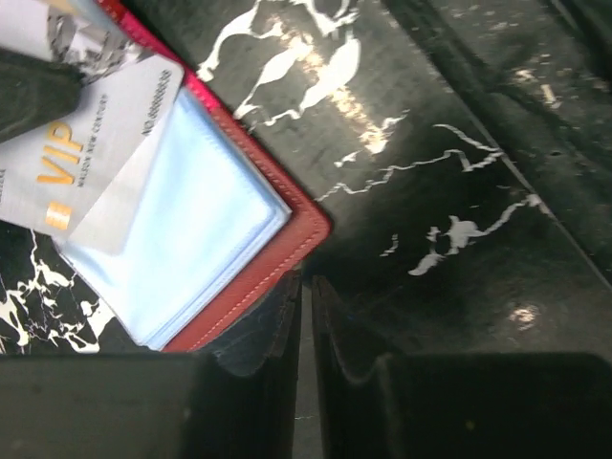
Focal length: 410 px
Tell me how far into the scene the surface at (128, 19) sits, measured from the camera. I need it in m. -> 0.140m
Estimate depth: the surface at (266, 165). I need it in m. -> 0.141m
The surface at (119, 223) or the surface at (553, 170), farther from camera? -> the surface at (119, 223)
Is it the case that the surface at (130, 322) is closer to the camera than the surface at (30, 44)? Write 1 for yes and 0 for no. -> 0
